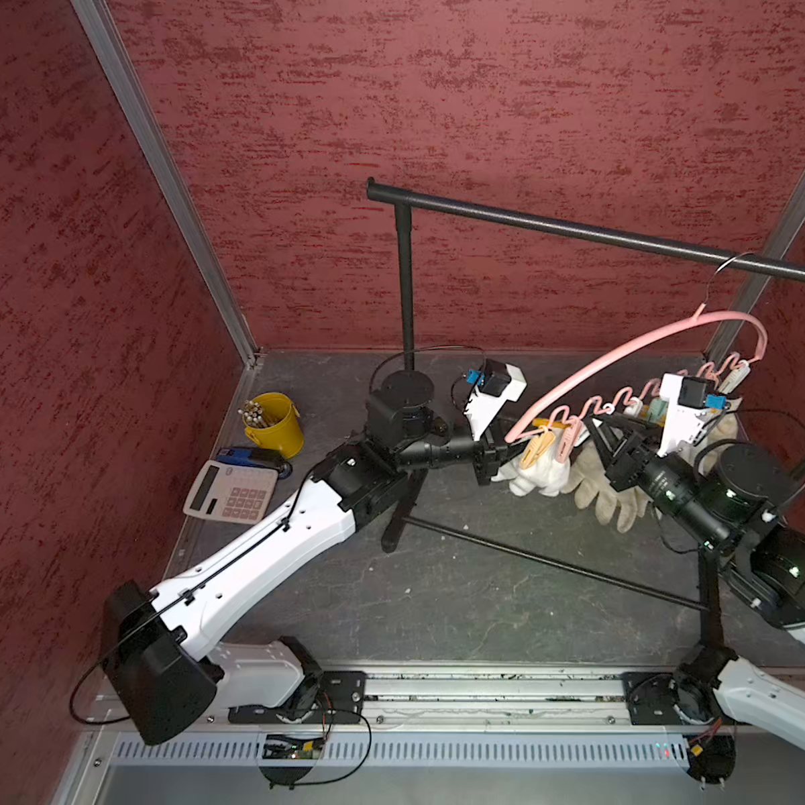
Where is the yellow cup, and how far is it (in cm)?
(273, 422), 94.6 cm
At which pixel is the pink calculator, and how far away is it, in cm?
(239, 487), 96.3 cm
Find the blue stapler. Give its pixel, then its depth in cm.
(268, 459), 97.5 cm
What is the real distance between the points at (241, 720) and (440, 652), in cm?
31.2
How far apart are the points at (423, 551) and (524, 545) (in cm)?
19.0
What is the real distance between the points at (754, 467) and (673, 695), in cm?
49.8
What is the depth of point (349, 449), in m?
0.545
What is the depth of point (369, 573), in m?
0.882
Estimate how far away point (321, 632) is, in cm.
82.1
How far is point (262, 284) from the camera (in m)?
1.109
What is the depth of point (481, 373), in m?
0.523
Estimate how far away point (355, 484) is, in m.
0.509
